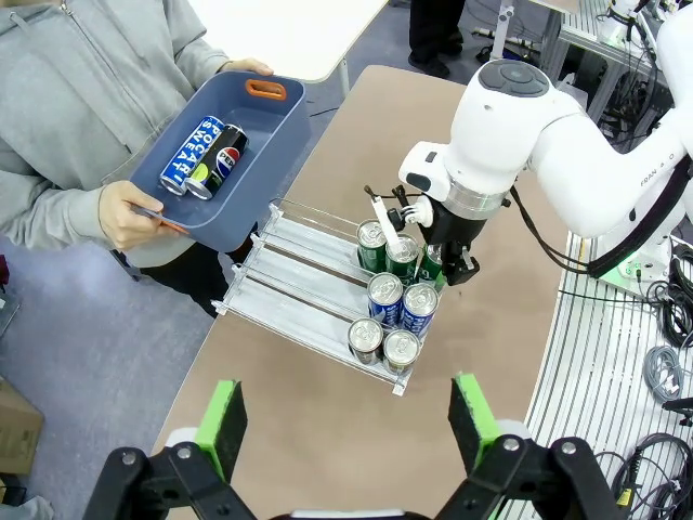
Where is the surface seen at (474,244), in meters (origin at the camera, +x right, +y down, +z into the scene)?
(0.250, -0.038, 0.743)

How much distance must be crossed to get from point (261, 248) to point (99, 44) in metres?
0.489

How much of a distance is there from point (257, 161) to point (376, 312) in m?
0.288

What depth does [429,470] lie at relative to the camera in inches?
22.69

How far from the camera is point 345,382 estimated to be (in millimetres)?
652

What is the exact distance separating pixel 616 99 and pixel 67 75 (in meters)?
2.374

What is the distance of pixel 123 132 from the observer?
0.521 meters

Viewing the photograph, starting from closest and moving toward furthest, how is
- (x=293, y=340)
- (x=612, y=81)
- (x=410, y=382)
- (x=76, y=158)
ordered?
(x=76, y=158)
(x=410, y=382)
(x=293, y=340)
(x=612, y=81)

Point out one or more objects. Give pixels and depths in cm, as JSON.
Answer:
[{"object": "dispenser", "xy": [298, 276], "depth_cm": 73.6}]

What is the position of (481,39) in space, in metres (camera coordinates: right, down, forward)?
(0.985, -1.655, 2.438)

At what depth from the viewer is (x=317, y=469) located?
0.591 meters

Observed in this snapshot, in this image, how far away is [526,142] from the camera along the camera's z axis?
0.339 meters

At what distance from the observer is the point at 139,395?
59.82 inches

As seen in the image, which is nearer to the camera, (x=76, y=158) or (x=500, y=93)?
(x=500, y=93)

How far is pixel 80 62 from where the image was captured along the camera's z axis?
410 millimetres

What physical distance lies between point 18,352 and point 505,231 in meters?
2.469

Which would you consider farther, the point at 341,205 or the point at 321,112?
the point at 321,112

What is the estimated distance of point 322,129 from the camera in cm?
212.2
